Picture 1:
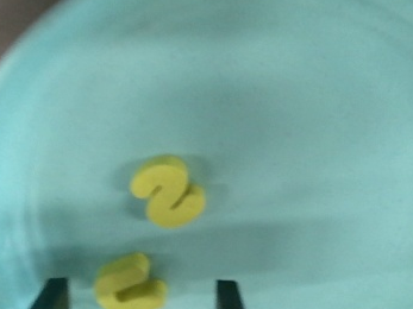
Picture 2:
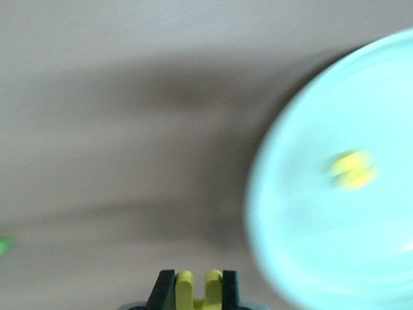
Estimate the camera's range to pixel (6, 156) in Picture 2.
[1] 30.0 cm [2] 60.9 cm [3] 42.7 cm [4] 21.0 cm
[4]
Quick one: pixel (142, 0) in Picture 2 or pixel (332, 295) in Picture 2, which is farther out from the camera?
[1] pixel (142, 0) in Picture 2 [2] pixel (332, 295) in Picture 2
[2]
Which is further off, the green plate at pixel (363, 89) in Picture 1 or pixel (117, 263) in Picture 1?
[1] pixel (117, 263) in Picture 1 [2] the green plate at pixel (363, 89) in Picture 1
[1]
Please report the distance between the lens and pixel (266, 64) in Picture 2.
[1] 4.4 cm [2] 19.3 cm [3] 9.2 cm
[2]
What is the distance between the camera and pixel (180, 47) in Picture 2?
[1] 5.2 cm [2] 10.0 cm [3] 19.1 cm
[3]
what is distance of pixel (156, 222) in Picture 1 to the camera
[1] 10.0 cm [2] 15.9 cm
[2]
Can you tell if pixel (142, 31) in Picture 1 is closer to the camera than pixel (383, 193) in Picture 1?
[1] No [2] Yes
[2]
